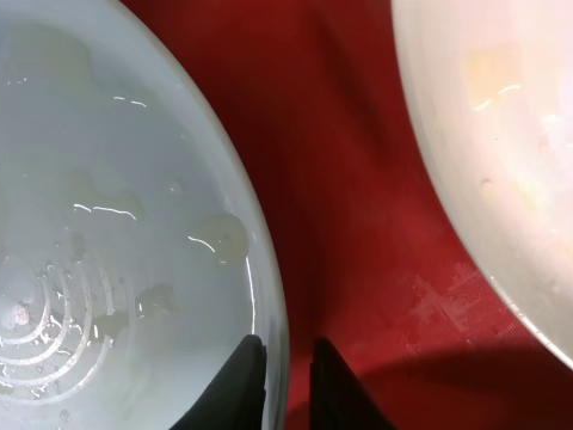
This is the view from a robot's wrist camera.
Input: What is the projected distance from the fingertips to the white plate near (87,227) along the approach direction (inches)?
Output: Roughly 1.1 in
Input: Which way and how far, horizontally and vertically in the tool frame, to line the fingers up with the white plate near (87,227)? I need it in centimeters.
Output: Left 5.7 cm, then up 2.1 cm
